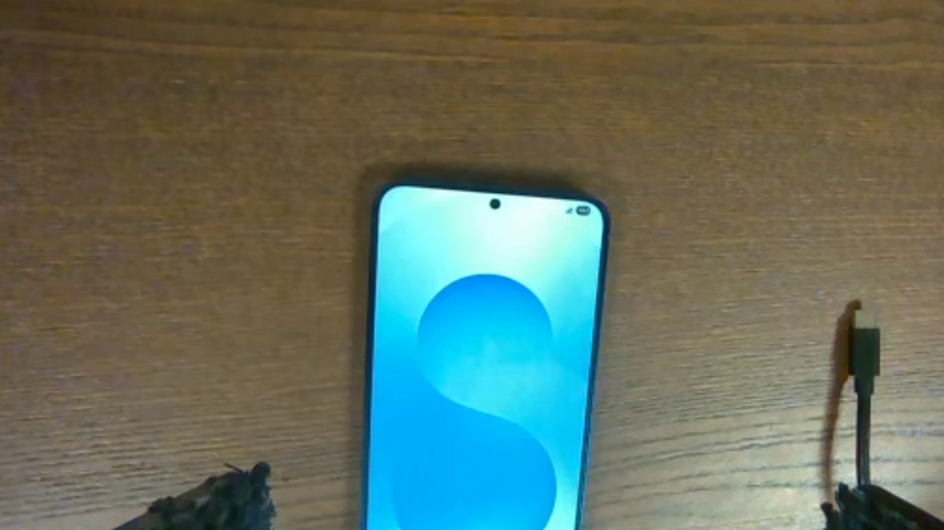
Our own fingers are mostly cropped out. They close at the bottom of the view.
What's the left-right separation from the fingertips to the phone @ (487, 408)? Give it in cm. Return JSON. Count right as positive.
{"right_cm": -2.5}
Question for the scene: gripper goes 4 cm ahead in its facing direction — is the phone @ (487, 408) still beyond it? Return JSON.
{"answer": true}
